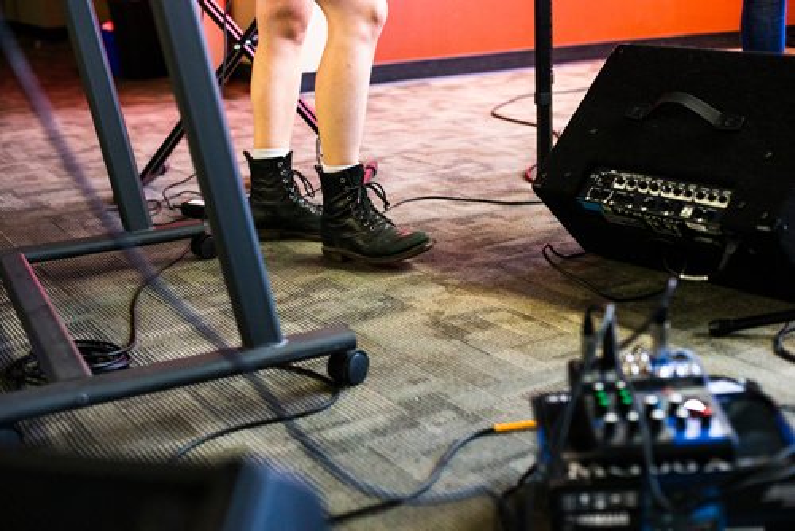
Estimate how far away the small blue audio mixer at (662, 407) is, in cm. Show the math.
Opposite edges: (572, 427), (732, 427)
Physical size ≈ 13.0 cm
Size in pixels = 732 − 572 = 160 px
Focal length ≈ 1070 px
Distance = focal length × physical size / size in pixels = 1070 × 13.0 / 160 = 86.9 cm
